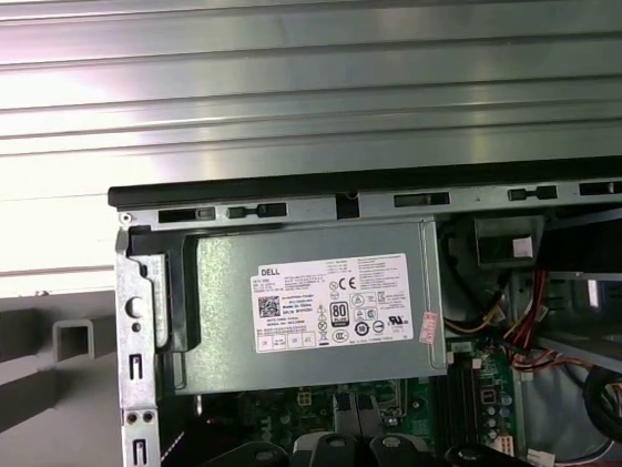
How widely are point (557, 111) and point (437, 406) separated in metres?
0.278

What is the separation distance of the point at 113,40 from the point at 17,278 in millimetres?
222

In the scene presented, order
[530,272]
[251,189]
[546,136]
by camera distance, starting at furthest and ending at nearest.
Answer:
[546,136]
[530,272]
[251,189]

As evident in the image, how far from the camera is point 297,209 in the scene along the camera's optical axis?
20.9 cm

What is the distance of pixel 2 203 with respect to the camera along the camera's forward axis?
1.256 ft

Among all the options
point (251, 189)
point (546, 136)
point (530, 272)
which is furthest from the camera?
point (546, 136)

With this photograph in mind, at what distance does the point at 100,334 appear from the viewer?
33.8 cm

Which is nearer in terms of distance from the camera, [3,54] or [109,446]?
[109,446]

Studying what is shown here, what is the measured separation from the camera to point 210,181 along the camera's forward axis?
0.682 feet

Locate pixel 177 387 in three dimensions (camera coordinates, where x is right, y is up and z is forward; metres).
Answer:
(-0.064, -0.075, 0.212)

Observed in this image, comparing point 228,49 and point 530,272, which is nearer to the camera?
point 530,272

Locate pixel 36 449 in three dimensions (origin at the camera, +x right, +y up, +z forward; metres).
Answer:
(-0.224, -0.177, 0.358)

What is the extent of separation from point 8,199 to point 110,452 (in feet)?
0.755

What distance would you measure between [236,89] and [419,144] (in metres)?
0.167

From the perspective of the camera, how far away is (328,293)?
0.705ft

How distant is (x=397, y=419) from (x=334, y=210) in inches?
8.52

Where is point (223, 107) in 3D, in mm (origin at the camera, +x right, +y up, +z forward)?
(-76, 110, 387)

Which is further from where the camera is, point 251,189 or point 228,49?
point 228,49

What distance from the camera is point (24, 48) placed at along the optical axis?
394 millimetres

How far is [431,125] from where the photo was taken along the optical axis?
15.12 inches

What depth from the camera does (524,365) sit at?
33.9 cm

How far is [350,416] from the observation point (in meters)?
0.138

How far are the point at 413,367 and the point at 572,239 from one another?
15.6 centimetres
